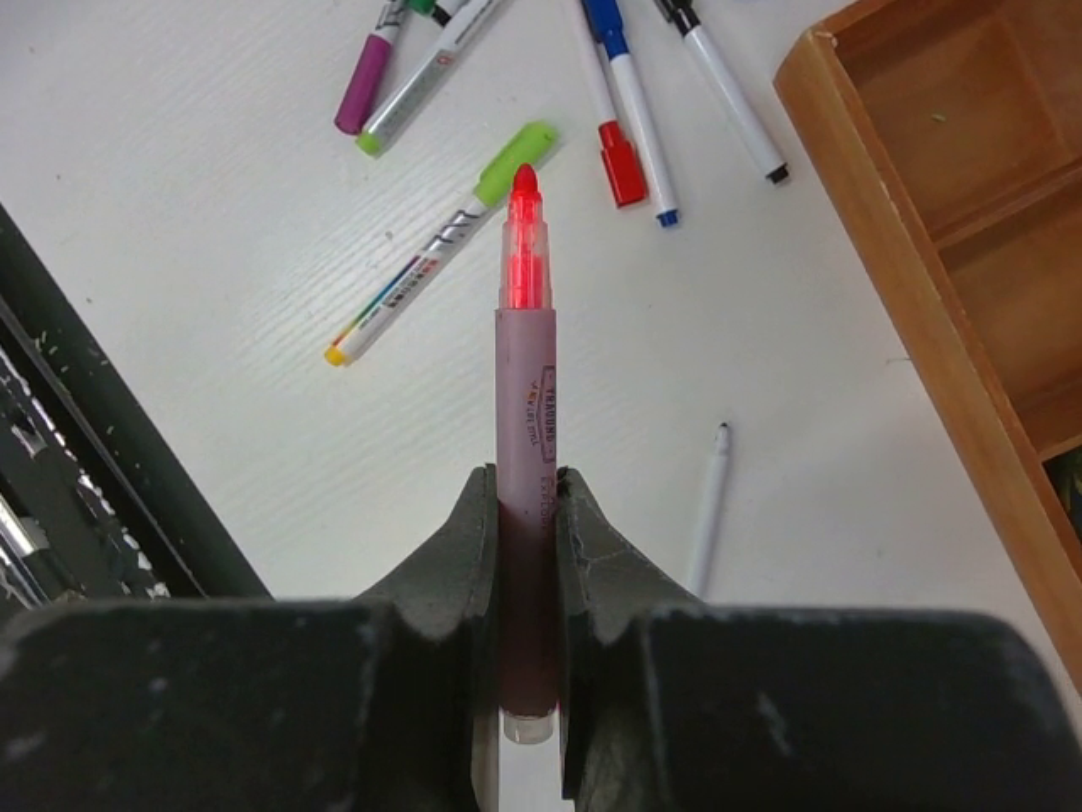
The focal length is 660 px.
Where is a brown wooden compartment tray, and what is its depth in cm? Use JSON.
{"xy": [934, 109], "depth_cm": 26.2}
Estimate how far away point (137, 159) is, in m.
0.307
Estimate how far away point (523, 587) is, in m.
0.115
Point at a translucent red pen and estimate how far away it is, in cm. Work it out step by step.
Location: (524, 317)
Endpoints: (524, 164), (527, 741)
Apparent span = √((527 - 524)² + (741 - 164)²) = 577 px
Real span ≈ 10.2 cm
Distance from the camera = focal length × real span / apparent span = 660 × 10.2 / 577 = 11.7 cm
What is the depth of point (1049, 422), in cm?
24.7
